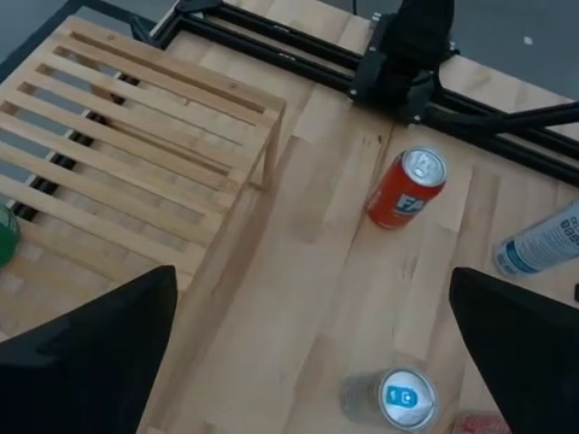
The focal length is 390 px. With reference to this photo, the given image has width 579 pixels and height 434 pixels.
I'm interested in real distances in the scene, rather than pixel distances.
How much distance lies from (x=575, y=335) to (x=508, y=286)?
25mm

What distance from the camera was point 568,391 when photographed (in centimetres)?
7.0

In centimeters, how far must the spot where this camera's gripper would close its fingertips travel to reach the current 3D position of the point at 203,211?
24.7

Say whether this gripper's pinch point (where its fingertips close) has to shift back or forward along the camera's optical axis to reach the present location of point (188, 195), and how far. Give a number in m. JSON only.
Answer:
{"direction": "forward", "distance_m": 0.236}

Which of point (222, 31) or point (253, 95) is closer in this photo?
point (253, 95)

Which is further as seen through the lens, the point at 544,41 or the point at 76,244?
the point at 544,41

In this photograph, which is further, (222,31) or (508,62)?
(508,62)

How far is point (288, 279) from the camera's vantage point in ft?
1.637

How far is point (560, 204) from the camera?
60.8 cm

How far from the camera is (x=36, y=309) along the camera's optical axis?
28.8 centimetres

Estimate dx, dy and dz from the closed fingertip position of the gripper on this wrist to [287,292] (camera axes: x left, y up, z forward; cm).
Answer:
(1.2, -7.5, 38.3)

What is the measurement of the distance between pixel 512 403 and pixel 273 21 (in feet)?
2.279

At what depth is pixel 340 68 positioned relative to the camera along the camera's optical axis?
65.5 centimetres

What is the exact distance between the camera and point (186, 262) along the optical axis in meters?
0.320

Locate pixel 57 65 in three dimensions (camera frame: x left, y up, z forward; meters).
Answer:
(0.232, 0.151, 0.387)

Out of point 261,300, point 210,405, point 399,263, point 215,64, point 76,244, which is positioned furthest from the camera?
point 215,64

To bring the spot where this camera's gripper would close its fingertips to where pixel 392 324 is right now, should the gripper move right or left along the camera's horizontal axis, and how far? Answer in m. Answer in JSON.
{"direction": "right", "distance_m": 0.121}

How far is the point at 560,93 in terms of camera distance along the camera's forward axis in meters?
1.911

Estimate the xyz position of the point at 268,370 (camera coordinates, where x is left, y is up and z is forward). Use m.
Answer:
(0.025, -0.179, 0.450)

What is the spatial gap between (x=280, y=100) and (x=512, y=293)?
350 mm

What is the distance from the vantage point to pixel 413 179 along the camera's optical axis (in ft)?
1.444

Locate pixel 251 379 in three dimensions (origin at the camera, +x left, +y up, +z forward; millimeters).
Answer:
(44, -186, 444)

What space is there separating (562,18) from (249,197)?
8.201 feet

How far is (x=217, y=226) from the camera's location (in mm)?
337

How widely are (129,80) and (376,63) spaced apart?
0.381 m

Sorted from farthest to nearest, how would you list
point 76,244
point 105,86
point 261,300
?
point 261,300 → point 105,86 → point 76,244

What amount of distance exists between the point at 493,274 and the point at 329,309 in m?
0.242
